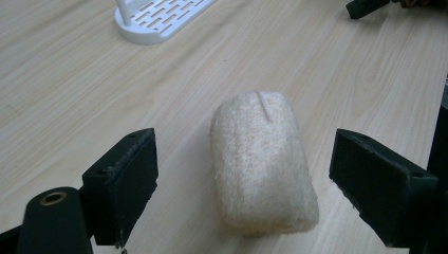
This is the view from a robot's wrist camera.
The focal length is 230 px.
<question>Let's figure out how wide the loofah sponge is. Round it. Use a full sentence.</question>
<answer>The estimated width of the loofah sponge is 0.05 m.</answer>
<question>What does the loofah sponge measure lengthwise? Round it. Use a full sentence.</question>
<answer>The physical length of the loofah sponge comes to roughly 0.08 m.</answer>
